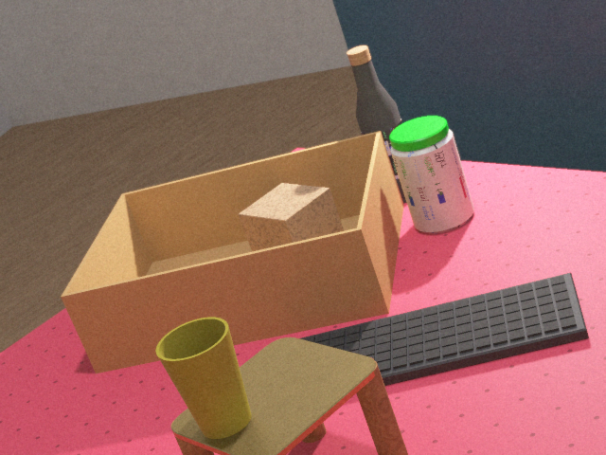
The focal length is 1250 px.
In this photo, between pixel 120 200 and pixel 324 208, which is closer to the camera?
pixel 324 208

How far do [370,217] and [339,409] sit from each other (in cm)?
27.9

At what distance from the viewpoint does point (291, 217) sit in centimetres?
165.0

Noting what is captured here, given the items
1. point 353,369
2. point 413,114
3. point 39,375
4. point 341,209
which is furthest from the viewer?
point 413,114

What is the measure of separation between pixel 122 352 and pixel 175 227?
296 millimetres

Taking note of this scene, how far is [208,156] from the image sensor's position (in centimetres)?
508.2

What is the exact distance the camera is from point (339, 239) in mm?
1492

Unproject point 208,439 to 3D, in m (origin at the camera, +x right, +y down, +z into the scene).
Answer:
(-0.090, 0.201, 1.184)

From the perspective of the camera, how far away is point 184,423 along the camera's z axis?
1.224 metres

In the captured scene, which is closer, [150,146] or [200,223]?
[200,223]

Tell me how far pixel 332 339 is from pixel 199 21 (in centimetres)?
439.1

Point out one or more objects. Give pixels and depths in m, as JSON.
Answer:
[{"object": "keyboard", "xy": [467, 330], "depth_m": 1.407}, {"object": "box", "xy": [290, 216], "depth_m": 1.650}]

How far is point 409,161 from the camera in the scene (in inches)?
64.32

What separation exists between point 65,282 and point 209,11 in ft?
5.813

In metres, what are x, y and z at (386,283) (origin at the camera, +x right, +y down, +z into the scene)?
(0.105, 0.070, 1.557)

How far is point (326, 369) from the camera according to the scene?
1230mm

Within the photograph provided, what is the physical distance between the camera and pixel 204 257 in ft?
6.052

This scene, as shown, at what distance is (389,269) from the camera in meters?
1.593
